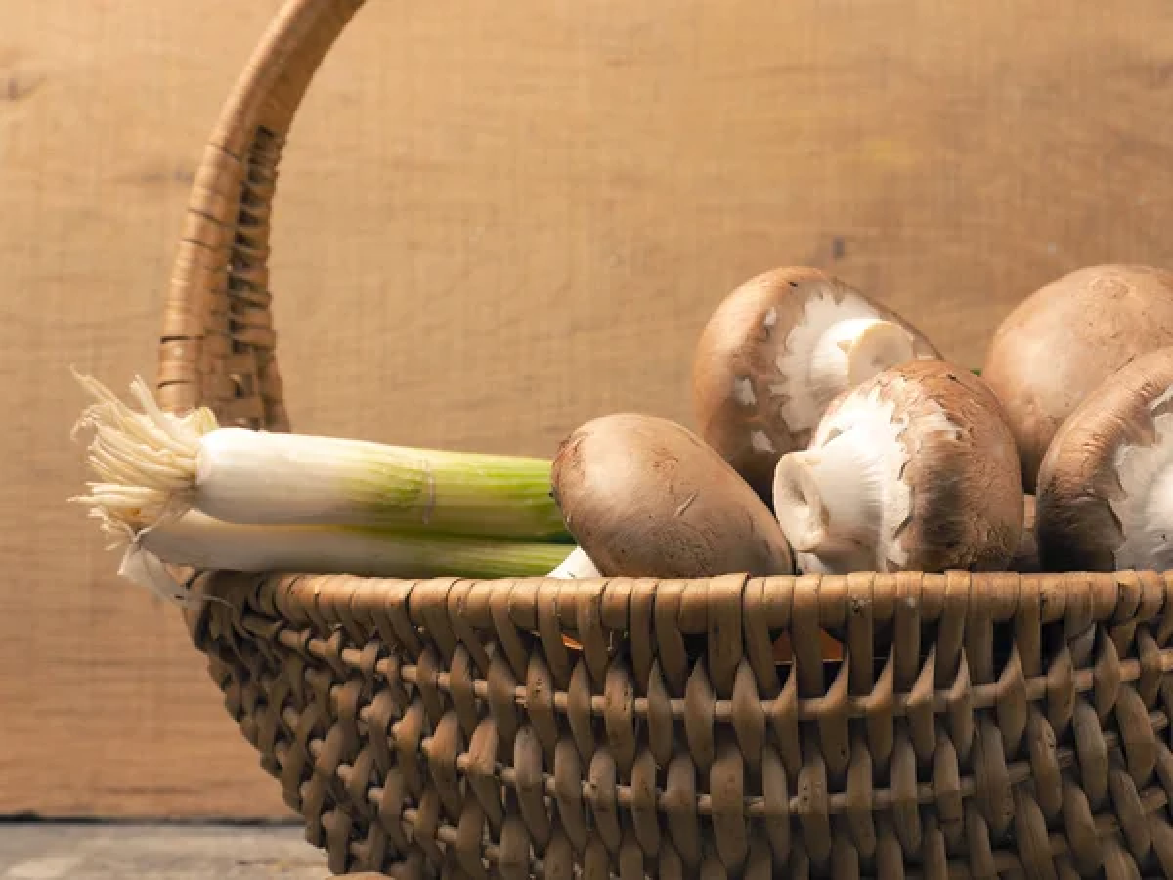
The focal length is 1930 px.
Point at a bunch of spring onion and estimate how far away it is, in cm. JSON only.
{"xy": [307, 503], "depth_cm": 48.0}
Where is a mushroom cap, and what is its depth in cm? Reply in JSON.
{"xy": [755, 366], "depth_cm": 48.6}
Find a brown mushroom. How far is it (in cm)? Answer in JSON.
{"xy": [906, 478], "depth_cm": 41.2}
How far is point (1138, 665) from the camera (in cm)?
39.3
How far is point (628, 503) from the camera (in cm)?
42.0
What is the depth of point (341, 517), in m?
0.486
